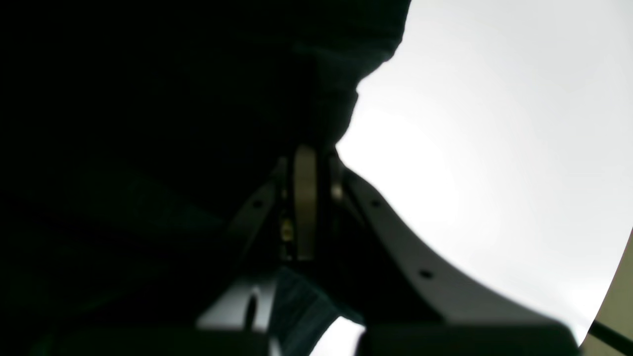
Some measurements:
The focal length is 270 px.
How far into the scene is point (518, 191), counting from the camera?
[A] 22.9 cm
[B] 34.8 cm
A
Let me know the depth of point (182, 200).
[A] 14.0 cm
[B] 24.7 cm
A
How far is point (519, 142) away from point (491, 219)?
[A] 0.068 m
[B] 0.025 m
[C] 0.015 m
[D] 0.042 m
A
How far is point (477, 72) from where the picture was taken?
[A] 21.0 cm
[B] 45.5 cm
A
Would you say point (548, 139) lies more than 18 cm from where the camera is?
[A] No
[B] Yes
B
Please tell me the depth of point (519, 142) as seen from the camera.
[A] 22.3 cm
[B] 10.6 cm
A
